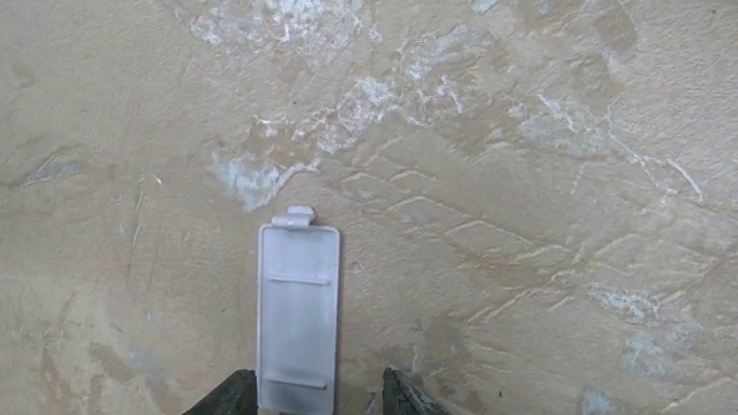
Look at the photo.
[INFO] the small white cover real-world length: 0.061m
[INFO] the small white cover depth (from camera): 0.154m
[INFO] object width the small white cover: 0.024m
